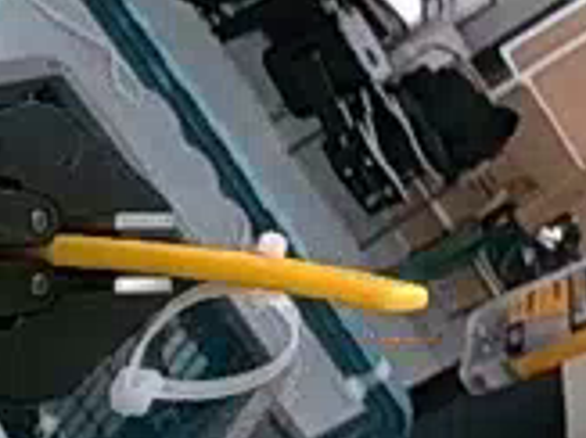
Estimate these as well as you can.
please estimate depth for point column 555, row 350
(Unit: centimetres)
I'd estimate 31.9 centimetres.
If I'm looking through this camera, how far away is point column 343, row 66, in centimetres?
The depth is 51.3 centimetres.
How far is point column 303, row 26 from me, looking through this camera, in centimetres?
Roughly 50.9 centimetres from the viewpoint.
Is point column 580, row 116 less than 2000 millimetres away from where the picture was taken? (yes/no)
No
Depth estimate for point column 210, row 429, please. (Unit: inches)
Depth: 15.8 inches.
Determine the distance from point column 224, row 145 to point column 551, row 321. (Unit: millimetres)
Close to 167 millimetres.
